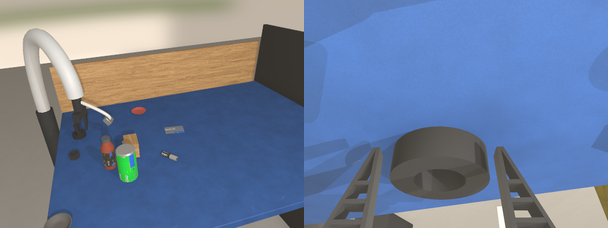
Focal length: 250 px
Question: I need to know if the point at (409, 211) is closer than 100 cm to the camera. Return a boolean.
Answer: False

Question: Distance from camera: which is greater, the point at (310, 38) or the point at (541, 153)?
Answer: The point at (541, 153).

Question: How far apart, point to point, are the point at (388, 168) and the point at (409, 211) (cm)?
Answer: 262.1 cm.

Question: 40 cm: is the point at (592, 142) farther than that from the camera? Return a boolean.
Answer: False

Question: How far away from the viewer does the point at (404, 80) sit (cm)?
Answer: 11.1 cm.

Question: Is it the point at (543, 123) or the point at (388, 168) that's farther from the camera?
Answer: The point at (388, 168).

